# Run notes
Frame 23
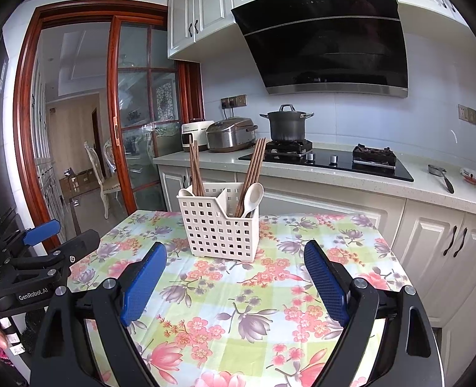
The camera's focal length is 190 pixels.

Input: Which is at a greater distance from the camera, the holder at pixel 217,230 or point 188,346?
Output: holder at pixel 217,230
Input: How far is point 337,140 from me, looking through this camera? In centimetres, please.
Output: 105.9
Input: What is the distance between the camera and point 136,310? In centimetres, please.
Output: 7.3
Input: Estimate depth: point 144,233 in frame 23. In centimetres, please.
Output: 50.9
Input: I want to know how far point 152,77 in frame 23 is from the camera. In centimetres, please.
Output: 130.8
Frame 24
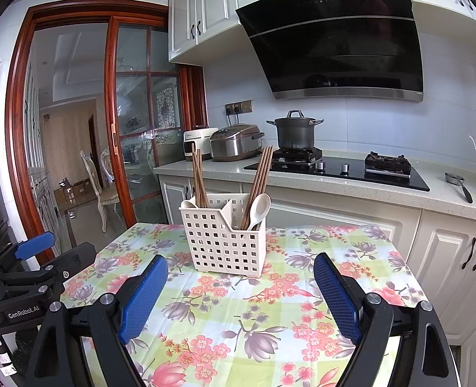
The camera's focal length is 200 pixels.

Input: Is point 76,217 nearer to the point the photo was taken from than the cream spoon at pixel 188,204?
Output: no
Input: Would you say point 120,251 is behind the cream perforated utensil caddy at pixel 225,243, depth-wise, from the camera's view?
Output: yes
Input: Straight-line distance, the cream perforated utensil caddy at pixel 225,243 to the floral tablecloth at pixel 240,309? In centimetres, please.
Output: 12.2
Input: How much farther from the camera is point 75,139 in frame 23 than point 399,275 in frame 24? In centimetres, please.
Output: 355.7
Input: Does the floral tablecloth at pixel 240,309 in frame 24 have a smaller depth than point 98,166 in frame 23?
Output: yes
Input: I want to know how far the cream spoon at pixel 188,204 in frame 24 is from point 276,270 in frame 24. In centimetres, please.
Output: 22.0
